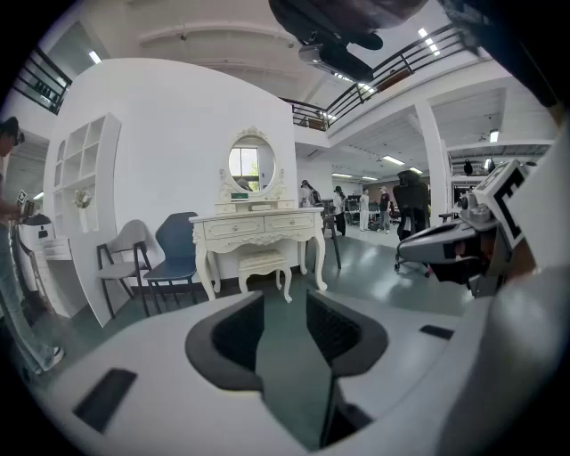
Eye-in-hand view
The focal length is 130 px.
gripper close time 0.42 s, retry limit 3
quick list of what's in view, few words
dressing table, mirror, stool, chairs, shelves, people
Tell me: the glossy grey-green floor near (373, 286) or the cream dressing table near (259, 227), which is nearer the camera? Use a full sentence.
Of the two, the glossy grey-green floor near (373, 286) and the cream dressing table near (259, 227), the one nearest the camera is the cream dressing table.
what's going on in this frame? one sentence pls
A fisheye view past a gripper's dark jaws shows an ornate pale dressing table against a white wall, with chairs, shelves and people in a large indoor space.
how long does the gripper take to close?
0.42 s
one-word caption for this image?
Workspace
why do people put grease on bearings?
It cuts friction and wear between the moving parts.
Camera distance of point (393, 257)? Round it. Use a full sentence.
Looking through the camera, point (393, 257) is about 1.58 meters away.
